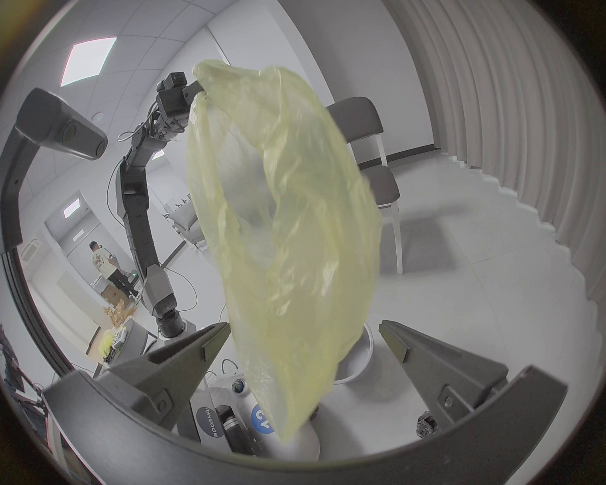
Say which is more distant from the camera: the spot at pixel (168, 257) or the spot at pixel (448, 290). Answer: The spot at pixel (168, 257).
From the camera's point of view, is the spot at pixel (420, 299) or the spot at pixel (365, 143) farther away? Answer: The spot at pixel (365, 143).
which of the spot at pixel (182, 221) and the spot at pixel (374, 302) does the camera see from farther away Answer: The spot at pixel (182, 221).
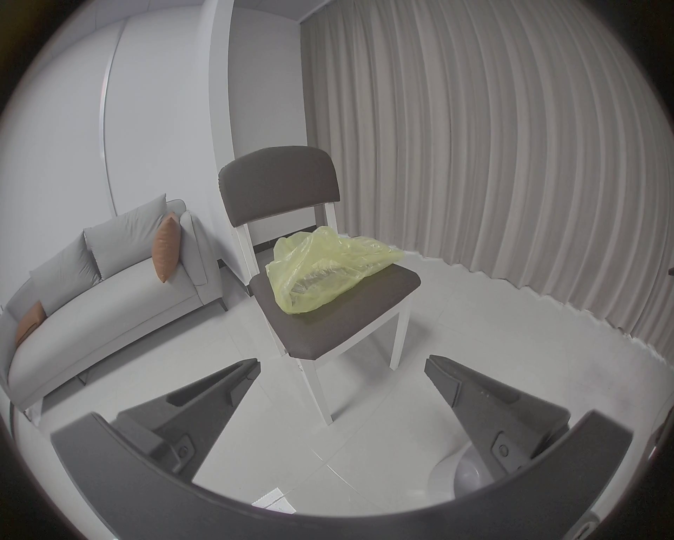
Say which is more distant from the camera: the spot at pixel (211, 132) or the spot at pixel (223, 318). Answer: The spot at pixel (223, 318).
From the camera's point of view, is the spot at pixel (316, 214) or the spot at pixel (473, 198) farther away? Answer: The spot at pixel (316, 214).
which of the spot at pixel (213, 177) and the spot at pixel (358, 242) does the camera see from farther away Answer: The spot at pixel (213, 177).
